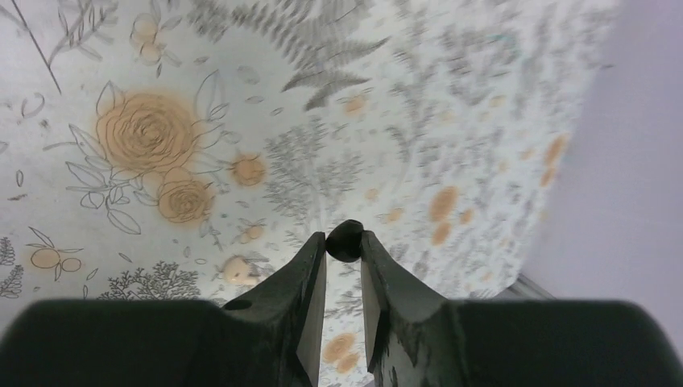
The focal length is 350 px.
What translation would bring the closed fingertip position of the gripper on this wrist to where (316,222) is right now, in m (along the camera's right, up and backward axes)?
(-0.020, 0.000, -0.109)

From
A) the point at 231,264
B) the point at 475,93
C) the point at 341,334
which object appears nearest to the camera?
the point at 231,264

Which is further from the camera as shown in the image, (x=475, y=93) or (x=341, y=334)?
(x=341, y=334)

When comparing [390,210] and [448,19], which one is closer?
[448,19]

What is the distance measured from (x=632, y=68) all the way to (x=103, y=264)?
53.6 centimetres

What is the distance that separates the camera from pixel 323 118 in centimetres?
22.0

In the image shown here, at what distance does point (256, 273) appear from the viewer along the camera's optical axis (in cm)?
24.8

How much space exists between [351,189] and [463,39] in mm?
140

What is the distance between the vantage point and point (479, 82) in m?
0.292

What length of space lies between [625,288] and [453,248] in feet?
0.908

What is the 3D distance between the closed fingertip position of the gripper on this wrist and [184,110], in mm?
102

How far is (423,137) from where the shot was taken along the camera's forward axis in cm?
28.4

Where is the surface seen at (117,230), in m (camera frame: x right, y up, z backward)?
(-0.118, -0.017, -0.180)

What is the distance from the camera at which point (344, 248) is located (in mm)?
143

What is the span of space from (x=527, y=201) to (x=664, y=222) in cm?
15.0

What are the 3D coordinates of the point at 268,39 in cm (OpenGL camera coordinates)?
(-3.9, 8.1, -17.9)

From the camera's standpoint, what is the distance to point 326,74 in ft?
0.682

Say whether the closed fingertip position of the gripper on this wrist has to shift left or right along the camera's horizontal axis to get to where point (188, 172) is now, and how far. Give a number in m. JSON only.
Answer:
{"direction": "left", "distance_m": 0.084}

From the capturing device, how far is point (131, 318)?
0.106ft

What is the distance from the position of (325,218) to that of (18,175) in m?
0.172

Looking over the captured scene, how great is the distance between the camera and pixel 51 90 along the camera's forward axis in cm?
14.0

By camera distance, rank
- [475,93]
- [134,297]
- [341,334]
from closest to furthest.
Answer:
[134,297]
[475,93]
[341,334]

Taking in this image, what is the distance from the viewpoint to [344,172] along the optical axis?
251 mm

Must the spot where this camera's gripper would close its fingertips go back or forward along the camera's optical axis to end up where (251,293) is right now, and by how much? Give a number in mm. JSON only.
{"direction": "back", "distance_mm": 66}

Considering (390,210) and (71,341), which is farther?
(390,210)

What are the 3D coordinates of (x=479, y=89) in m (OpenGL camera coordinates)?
(0.115, 0.092, -0.296)

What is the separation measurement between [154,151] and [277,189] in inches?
2.98
